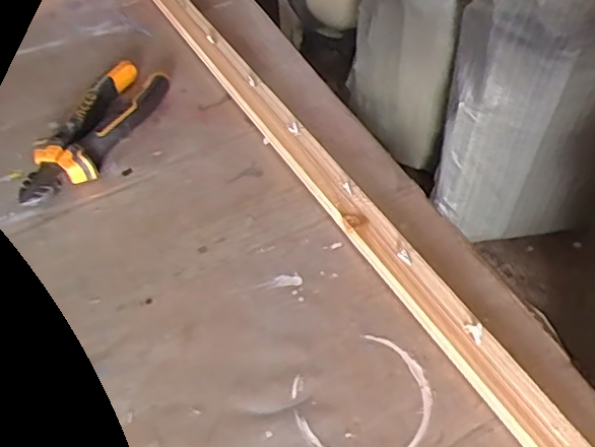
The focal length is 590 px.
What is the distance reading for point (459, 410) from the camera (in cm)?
31.7

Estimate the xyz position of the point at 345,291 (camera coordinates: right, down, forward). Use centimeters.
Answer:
(3.0, 4.2, 36.2)

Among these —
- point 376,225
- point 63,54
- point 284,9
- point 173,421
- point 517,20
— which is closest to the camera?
point 173,421

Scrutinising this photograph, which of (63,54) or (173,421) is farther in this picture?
(63,54)

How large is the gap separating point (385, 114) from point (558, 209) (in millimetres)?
436

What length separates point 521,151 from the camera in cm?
102.7

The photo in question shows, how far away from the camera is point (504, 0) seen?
87.0cm

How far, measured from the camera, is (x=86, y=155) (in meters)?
0.413

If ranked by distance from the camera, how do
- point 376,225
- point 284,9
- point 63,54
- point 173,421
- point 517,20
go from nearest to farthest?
point 173,421
point 376,225
point 63,54
point 517,20
point 284,9

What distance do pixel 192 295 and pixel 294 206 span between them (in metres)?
0.095

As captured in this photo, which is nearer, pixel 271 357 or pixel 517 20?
pixel 271 357

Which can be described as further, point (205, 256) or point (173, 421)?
point (205, 256)

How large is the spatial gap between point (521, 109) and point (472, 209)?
239 mm

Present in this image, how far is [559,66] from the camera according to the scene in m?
0.891

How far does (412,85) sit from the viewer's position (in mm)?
1172

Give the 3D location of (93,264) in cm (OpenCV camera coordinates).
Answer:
(-13.2, 2.7, 38.1)

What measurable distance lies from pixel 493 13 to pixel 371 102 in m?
0.462

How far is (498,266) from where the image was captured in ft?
4.111

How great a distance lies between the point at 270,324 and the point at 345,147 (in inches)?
6.05

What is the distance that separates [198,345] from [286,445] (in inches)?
3.06

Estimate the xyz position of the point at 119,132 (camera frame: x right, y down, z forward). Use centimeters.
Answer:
(-13.2, -6.8, 43.6)

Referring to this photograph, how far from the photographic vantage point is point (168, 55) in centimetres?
50.2

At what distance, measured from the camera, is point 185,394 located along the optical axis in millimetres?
329
